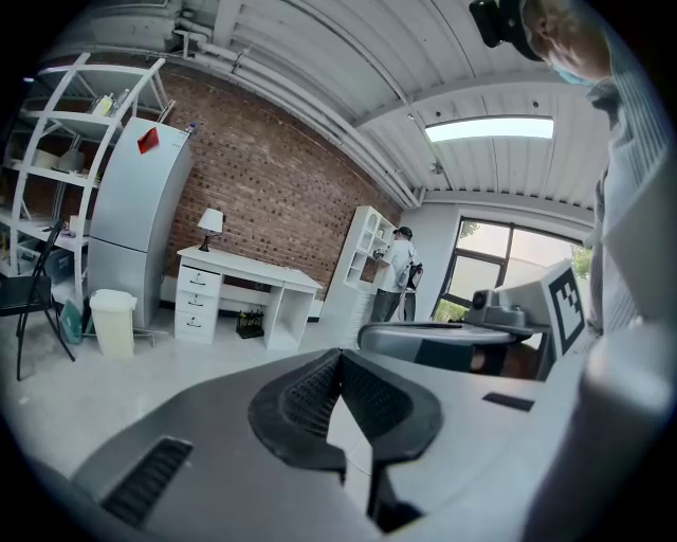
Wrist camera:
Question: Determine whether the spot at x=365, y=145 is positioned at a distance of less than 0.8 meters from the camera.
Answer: nope

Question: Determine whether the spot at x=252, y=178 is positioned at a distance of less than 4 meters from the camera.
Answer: yep

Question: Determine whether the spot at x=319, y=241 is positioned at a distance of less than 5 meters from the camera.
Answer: yep

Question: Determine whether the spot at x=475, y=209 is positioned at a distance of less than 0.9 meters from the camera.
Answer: nope

